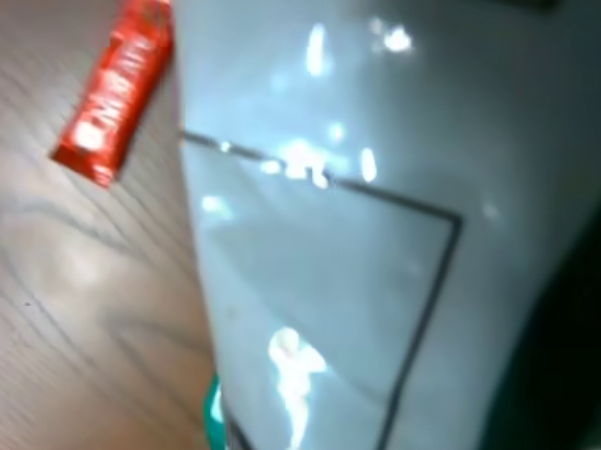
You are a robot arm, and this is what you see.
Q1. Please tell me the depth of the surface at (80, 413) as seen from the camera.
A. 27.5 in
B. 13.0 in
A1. B. 13.0 in

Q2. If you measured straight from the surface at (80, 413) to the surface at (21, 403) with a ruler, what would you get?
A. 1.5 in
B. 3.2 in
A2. A. 1.5 in

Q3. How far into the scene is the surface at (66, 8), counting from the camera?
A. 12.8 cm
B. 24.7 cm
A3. B. 24.7 cm

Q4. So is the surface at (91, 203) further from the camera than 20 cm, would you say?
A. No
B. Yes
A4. B. Yes

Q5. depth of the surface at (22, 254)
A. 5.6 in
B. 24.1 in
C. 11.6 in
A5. C. 11.6 in

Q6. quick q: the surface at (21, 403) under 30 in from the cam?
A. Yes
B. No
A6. A. Yes

